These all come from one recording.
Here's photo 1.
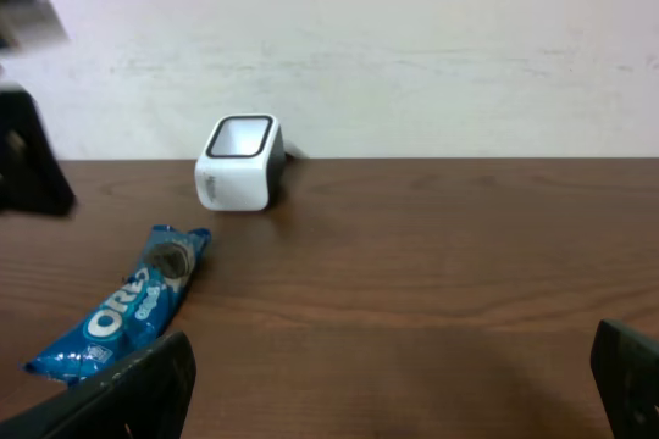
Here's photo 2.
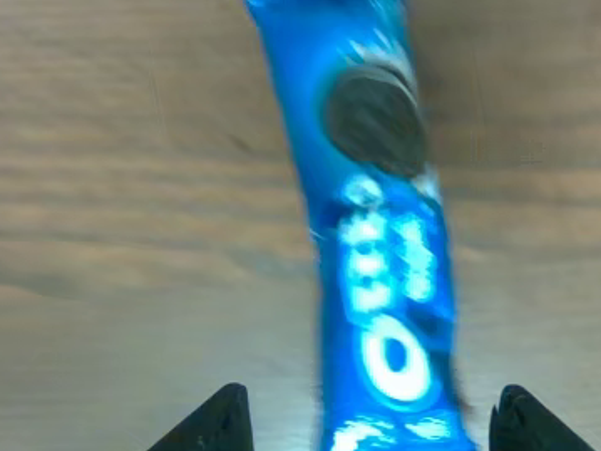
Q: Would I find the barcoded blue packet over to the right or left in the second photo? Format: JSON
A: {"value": "right"}
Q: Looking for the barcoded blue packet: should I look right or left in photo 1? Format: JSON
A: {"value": "left"}
